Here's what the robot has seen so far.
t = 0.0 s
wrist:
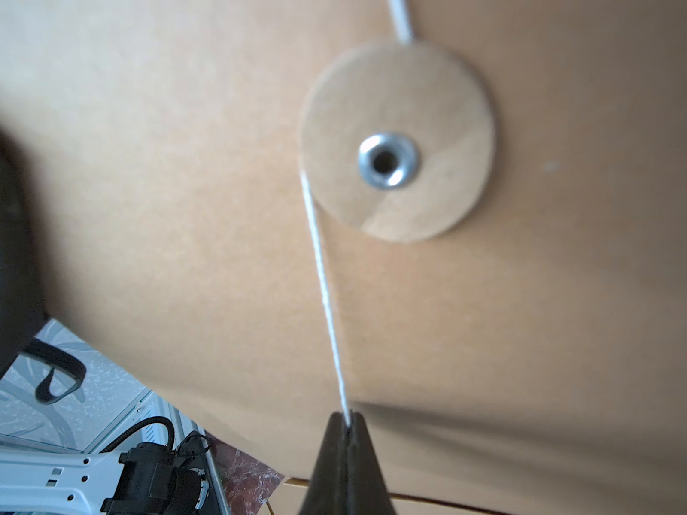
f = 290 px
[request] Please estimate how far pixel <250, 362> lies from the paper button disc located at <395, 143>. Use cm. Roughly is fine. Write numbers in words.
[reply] Seven centimetres
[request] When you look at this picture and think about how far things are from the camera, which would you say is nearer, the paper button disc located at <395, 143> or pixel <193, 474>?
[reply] The paper button disc located at <395, 143>
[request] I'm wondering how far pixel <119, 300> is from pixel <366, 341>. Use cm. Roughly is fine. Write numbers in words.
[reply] Seven centimetres
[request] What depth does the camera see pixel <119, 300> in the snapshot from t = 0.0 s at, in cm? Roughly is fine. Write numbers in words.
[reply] Eight centimetres
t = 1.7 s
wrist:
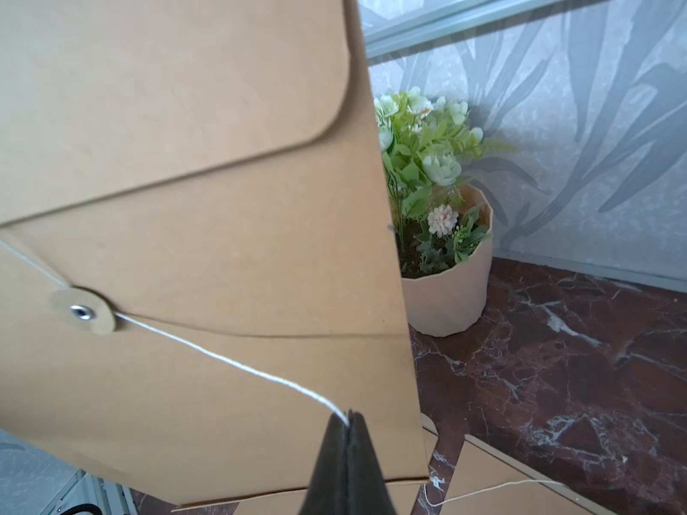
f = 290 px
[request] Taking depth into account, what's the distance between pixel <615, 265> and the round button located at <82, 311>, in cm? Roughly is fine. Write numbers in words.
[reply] Sixty-five centimetres
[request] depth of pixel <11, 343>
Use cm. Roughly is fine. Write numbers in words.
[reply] Twelve centimetres
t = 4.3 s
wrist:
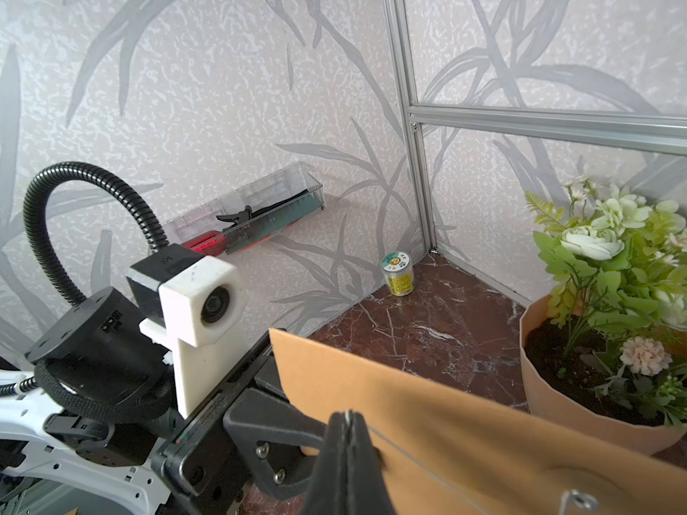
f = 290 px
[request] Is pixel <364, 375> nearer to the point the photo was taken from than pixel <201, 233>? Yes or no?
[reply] Yes
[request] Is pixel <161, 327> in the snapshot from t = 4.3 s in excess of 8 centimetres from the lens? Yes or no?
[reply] Yes
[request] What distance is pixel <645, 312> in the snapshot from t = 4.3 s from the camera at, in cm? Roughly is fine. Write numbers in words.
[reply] Thirty-one centimetres
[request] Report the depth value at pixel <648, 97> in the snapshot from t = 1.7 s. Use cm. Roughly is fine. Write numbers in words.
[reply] Thirty-two centimetres
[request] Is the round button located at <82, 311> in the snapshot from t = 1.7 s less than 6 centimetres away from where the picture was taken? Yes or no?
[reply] No
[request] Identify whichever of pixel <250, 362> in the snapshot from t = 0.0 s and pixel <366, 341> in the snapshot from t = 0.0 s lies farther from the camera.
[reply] Pixel <250, 362> in the snapshot from t = 0.0 s
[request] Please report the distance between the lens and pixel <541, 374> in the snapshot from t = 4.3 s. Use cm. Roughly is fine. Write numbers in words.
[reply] Forty-three centimetres
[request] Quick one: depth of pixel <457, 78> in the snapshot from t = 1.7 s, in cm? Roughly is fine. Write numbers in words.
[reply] Forty-two centimetres
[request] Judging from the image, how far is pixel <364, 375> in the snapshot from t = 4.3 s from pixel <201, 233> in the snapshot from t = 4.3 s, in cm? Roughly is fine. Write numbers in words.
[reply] Fifty-eight centimetres
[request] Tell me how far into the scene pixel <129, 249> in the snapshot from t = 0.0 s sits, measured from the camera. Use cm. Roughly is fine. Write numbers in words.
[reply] Six centimetres
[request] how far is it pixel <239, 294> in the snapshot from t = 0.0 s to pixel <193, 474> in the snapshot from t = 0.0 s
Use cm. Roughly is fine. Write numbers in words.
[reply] Fifty-six centimetres
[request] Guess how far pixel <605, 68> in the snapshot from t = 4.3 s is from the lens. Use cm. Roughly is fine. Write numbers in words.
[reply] Thirty-eight centimetres
